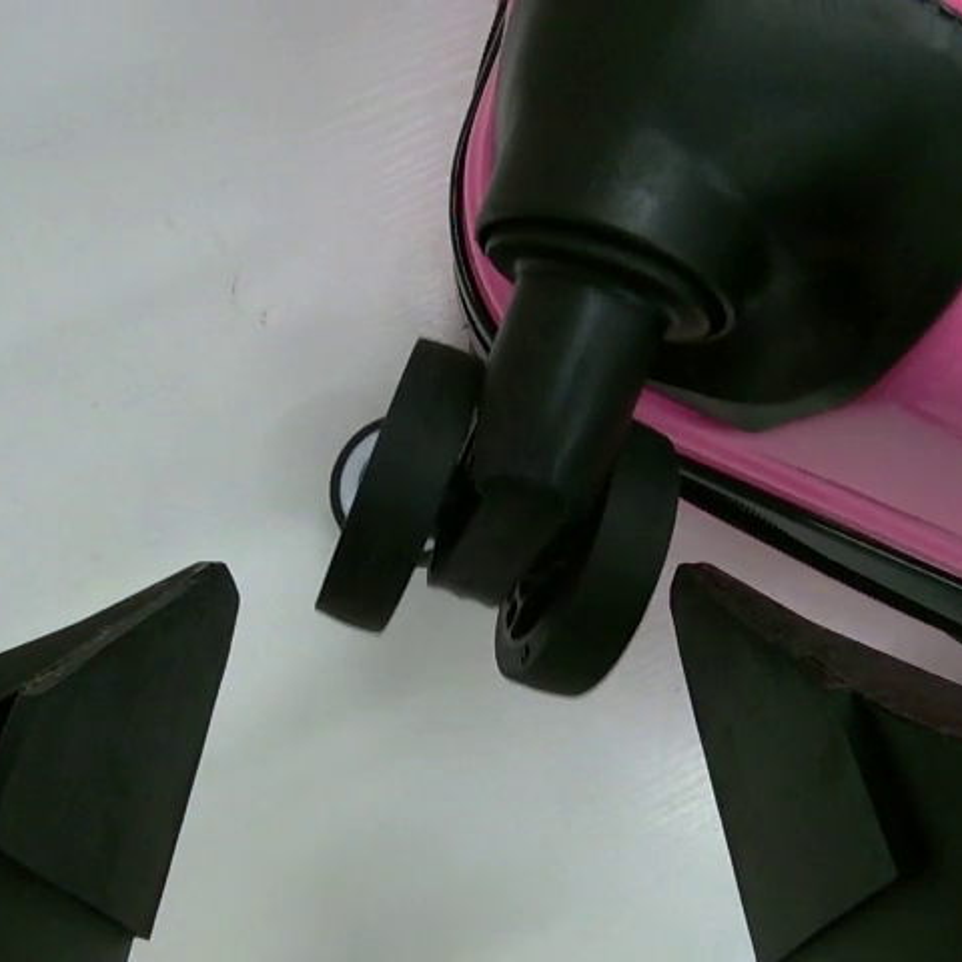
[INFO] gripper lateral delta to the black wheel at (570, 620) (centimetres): right by 2.3
